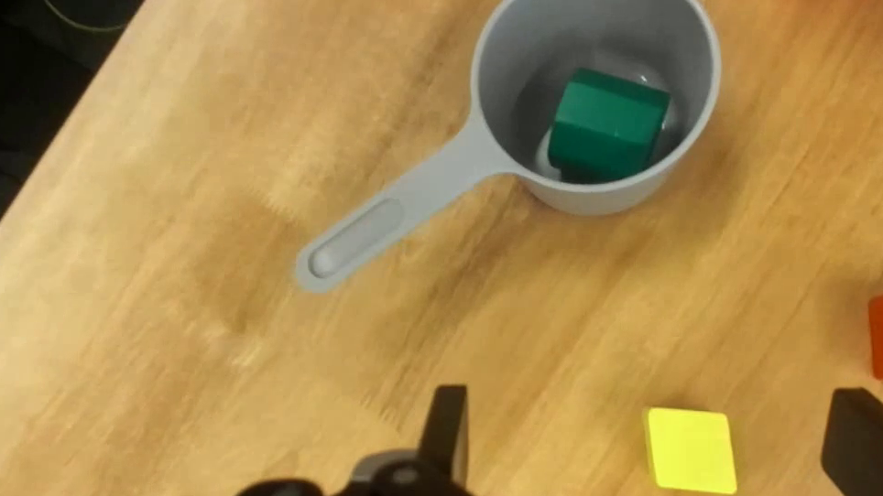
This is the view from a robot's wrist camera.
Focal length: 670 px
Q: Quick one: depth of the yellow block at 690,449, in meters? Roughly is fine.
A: 0.24
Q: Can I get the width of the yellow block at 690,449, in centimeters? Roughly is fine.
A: 3
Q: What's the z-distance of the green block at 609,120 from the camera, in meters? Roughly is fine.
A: 0.25
